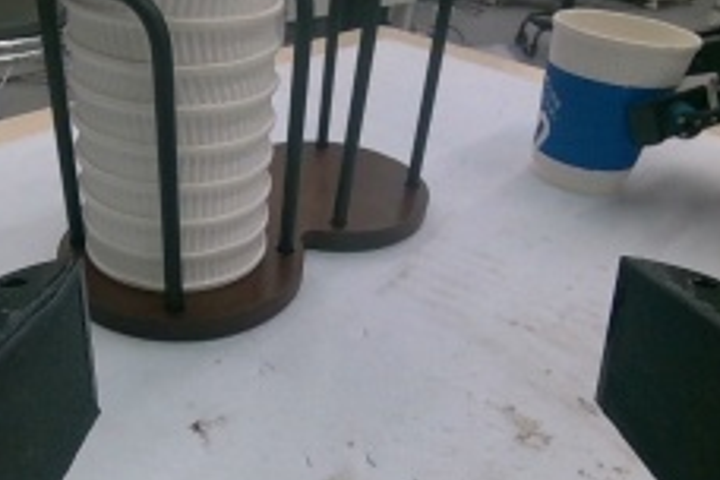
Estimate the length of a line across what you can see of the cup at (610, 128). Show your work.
Actual span ≈ 11.0 cm
Endpoints: (600, 195), (629, 17)
Span in the image = √((629 − 600)² + (195 − 17)²) = 180 px
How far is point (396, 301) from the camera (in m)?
0.305
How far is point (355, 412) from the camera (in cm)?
24.6
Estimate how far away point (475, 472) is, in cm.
22.8
